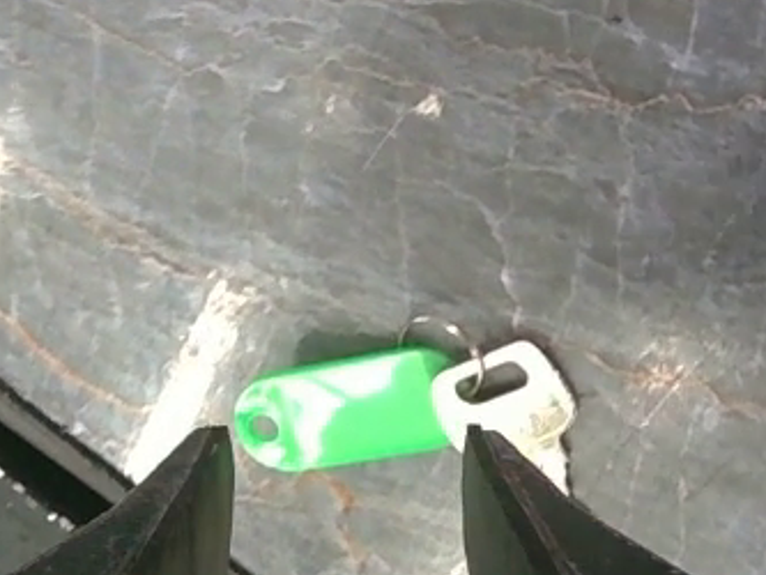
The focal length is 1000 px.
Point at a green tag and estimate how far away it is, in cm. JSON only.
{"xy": [325, 415], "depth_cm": 19.1}
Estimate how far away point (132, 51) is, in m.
0.185
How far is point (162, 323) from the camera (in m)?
0.213
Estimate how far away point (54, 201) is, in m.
0.210
